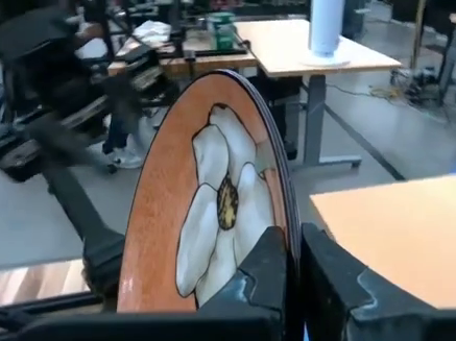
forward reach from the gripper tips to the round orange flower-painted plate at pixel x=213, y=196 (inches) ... 2.4
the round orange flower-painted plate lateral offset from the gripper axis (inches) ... left 1.3
